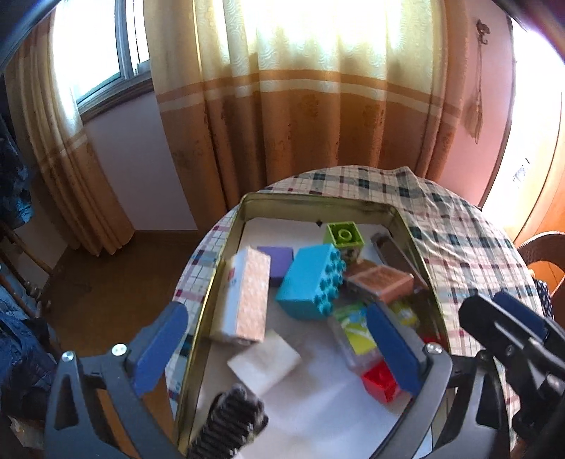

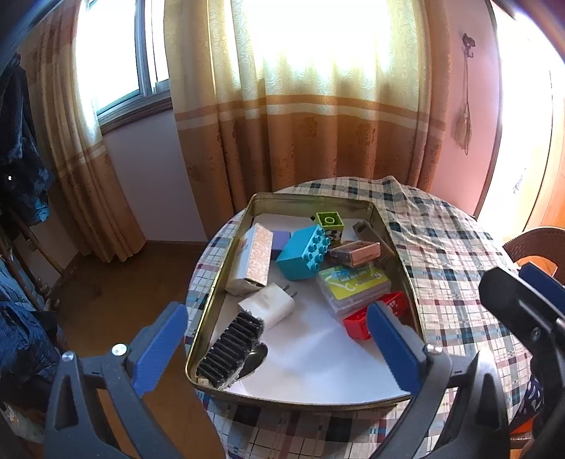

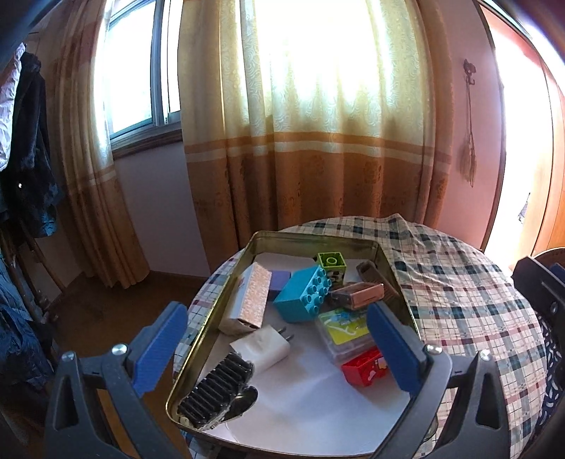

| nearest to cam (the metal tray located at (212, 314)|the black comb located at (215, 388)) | The black comb |
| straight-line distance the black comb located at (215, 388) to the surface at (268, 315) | 0.123 m |
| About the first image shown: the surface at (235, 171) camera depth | 0.701 m |
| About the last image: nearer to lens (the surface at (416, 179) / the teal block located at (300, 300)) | The teal block located at (300, 300) |
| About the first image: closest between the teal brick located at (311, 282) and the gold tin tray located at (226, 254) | The teal brick |
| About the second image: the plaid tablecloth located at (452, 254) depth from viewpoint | 0.277 m |
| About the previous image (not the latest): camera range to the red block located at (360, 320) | 0.175 m |
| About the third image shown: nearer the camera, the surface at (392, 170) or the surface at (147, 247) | The surface at (392, 170) |
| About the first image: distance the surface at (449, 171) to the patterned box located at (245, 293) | 0.984 m |
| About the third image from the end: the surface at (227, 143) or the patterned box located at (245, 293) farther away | The surface at (227, 143) |
